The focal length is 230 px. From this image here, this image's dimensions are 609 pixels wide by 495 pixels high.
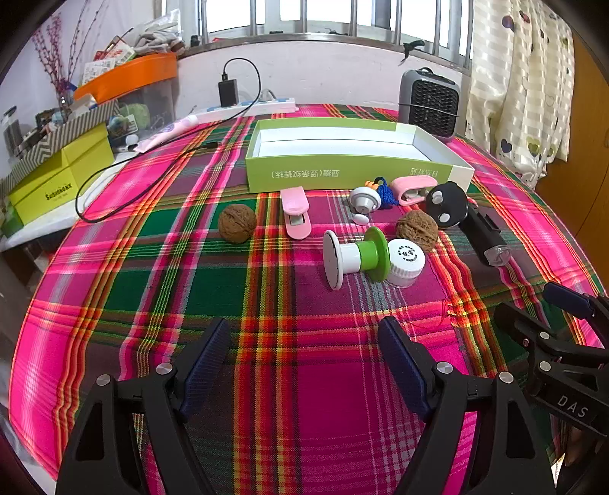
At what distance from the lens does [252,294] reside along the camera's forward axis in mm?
135

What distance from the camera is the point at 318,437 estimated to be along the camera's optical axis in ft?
0.267

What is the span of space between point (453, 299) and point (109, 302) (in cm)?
23.9

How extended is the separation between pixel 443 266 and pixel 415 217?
0.138ft

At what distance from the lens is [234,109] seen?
16.47 inches

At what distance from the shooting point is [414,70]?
26.8cm

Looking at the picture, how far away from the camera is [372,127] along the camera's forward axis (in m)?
0.290

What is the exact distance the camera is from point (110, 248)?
163mm

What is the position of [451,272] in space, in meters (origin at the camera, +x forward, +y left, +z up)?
(0.144, -0.105, -0.010)

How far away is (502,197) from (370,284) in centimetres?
26.7

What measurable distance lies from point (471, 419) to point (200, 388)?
131 mm

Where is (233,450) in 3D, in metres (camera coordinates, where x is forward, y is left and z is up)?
(0.075, 0.032, -0.086)

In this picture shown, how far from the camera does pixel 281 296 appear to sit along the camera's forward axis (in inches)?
5.25

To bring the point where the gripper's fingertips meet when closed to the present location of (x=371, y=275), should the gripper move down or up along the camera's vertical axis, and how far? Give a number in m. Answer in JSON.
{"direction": "up", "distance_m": 0.025}

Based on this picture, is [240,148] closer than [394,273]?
No

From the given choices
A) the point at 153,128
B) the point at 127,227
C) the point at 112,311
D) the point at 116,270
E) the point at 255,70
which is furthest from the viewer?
the point at 255,70

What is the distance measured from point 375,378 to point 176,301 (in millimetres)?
123

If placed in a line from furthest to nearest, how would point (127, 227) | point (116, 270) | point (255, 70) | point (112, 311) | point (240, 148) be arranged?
1. point (255, 70)
2. point (240, 148)
3. point (127, 227)
4. point (116, 270)
5. point (112, 311)

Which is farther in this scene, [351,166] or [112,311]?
[351,166]

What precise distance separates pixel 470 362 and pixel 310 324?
97mm

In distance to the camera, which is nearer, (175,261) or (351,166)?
(175,261)

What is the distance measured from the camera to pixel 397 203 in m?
0.181

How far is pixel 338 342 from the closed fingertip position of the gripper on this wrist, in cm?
2.6

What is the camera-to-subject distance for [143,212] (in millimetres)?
197

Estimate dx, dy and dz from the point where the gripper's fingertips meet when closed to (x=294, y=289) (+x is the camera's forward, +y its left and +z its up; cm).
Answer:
(0.6, 0.5, 1.7)

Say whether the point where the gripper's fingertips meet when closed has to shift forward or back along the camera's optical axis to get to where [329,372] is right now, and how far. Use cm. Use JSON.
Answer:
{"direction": "back", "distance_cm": 2.8}

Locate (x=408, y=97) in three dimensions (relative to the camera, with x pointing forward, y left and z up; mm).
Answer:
(297, -175, 272)
